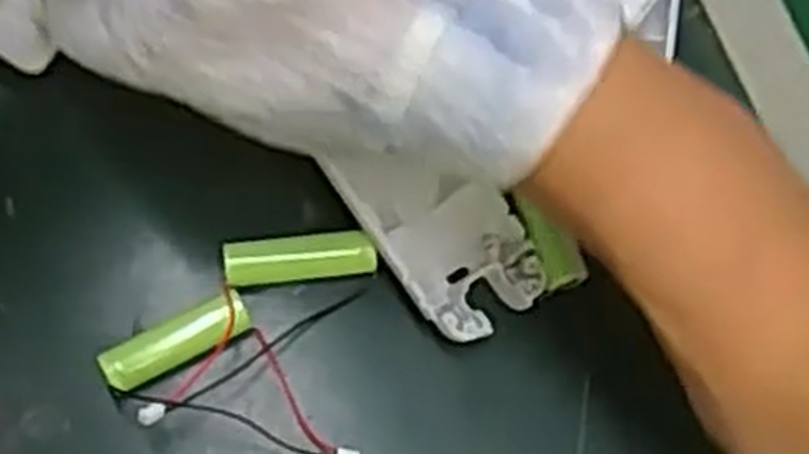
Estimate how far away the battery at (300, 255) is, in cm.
39.2
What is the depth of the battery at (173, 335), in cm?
38.6
